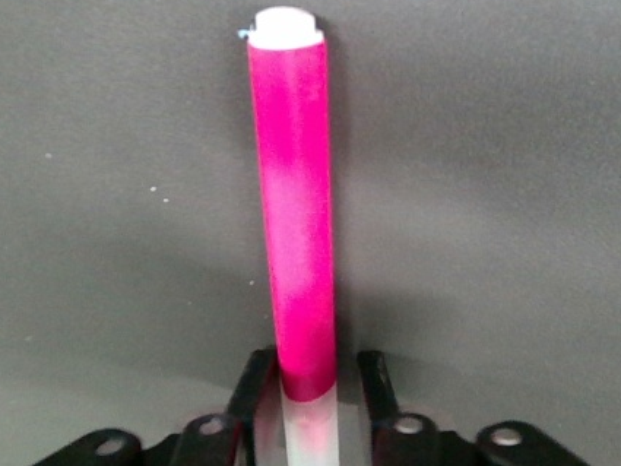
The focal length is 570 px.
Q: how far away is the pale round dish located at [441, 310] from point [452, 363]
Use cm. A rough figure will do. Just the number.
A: no pale round dish in this image
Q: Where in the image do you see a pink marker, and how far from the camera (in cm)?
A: [294, 234], 13 centimetres
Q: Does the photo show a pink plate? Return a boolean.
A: false
